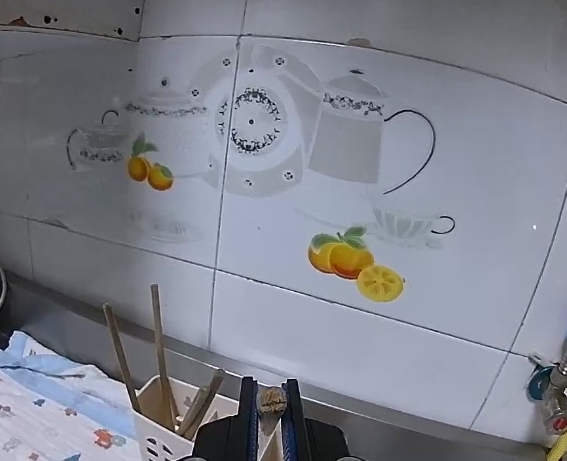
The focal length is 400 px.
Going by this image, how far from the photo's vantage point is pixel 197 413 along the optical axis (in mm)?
273

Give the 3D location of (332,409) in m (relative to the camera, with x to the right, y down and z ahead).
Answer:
(0.056, 0.194, 0.410)

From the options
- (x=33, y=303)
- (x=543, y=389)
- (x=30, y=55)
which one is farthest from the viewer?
(x=33, y=303)

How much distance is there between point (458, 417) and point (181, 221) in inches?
15.11

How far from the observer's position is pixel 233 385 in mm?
434

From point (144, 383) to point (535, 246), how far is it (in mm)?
488

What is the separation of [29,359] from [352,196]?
0.52 metres

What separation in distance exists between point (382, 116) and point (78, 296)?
0.47 meters

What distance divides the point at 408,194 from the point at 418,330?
5.42 inches

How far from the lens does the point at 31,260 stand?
0.55 metres

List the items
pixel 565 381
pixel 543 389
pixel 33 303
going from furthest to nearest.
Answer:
pixel 33 303
pixel 543 389
pixel 565 381

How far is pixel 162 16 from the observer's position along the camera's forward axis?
1.255 feet

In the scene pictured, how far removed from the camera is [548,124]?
0.974 feet

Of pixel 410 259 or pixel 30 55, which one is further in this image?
pixel 30 55

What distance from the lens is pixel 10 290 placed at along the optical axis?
21.32 inches

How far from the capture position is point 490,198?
1.089ft

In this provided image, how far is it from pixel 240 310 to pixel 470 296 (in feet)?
0.81

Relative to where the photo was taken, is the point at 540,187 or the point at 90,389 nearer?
the point at 540,187

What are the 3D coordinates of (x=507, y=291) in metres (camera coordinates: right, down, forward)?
(0.217, 0.052, 0.344)

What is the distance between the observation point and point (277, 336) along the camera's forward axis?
1.432 feet

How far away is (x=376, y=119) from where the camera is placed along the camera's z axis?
34.9 centimetres

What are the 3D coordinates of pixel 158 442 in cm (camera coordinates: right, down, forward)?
(-11.3, 19.0, 31.7)

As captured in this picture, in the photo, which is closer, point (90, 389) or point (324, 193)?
point (324, 193)
